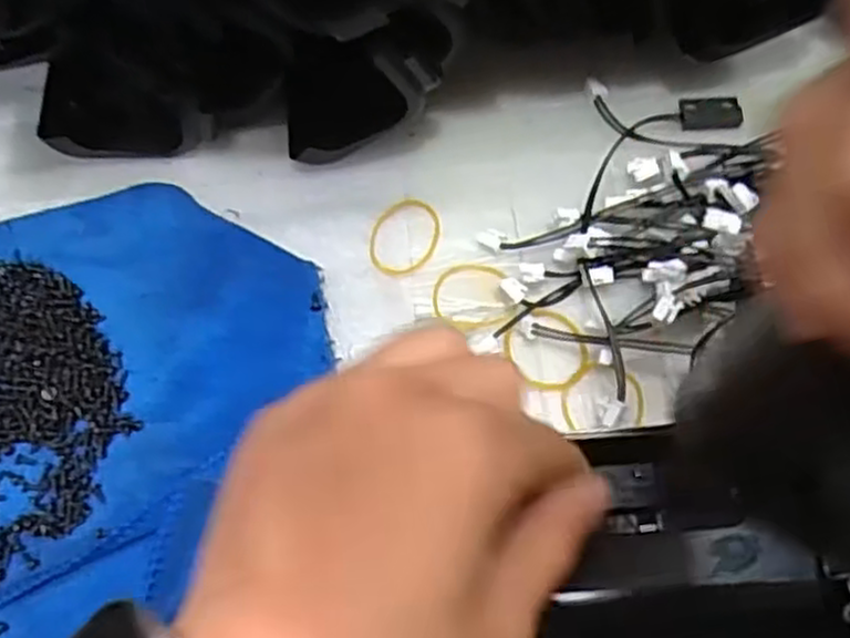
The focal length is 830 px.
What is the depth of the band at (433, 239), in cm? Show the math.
Opposite edges: (404, 198), (404, 276)
Physical span ≈ 3.0 cm
Apparent span = 276 - 198 = 78 px
Distance from the camera = focal length × physical span / apparent span = 830 × 3.0 / 78 = 31.9 cm
